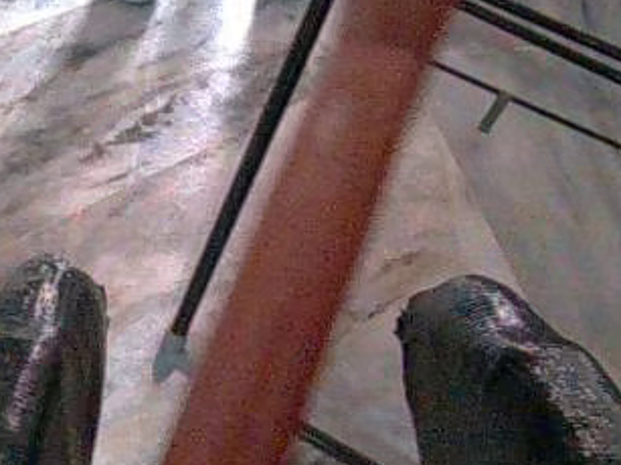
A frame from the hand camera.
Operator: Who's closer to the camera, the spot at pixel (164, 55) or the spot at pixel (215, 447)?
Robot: the spot at pixel (215, 447)
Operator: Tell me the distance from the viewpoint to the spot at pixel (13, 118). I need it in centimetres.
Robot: 97.5 cm
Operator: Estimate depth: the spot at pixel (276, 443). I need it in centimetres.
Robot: 6.9 cm
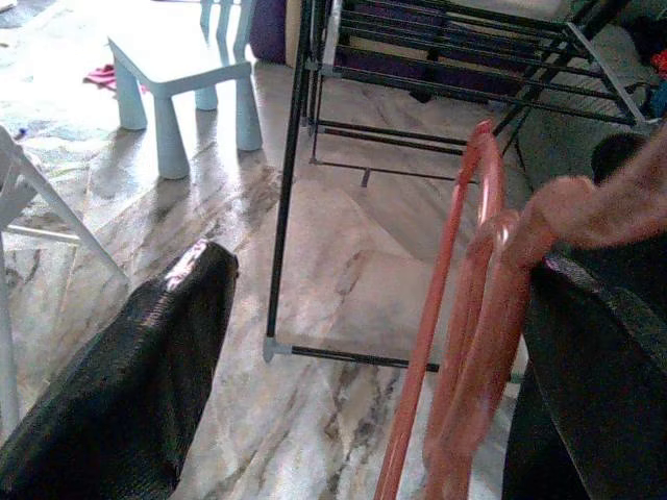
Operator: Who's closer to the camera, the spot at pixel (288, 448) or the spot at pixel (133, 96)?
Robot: the spot at pixel (288, 448)
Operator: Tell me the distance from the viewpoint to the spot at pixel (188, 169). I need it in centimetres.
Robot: 115.9 cm
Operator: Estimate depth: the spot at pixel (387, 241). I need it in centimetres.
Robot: 107.8 cm
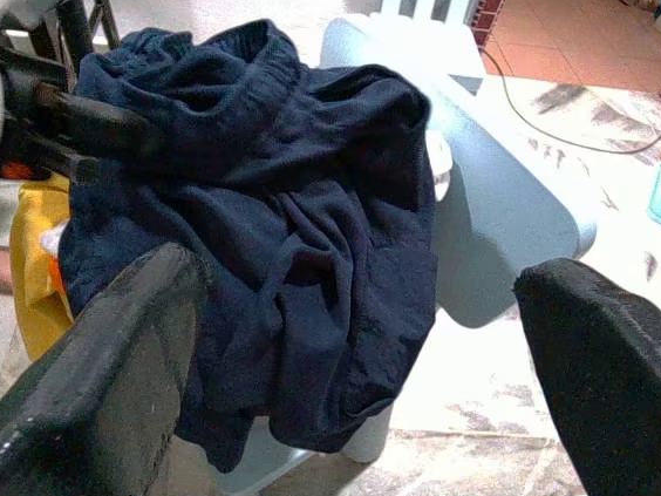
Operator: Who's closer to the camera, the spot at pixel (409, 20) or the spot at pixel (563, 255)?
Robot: the spot at pixel (563, 255)
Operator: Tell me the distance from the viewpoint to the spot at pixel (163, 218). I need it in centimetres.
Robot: 29.7 cm
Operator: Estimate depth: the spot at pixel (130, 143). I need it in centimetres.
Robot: 27.9 cm
